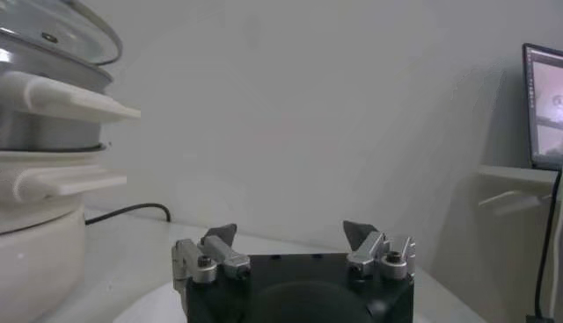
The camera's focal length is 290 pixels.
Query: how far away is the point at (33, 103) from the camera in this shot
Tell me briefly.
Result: Its depth is about 17.8 centimetres.
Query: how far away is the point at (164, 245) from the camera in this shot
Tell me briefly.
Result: Its depth is about 45.1 centimetres.
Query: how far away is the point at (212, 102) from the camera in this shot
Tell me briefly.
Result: Its depth is about 55.9 centimetres.
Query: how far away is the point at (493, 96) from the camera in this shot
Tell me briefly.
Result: Its depth is about 59.5 centimetres.
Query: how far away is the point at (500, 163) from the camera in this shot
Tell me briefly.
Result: Its depth is about 60.7 centimetres.
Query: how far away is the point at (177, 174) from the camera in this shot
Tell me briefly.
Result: Its depth is about 56.6 centimetres.
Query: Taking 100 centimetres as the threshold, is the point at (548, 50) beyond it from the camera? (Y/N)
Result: N
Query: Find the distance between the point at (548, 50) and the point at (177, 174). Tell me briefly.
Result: About 76.9 centimetres apart.
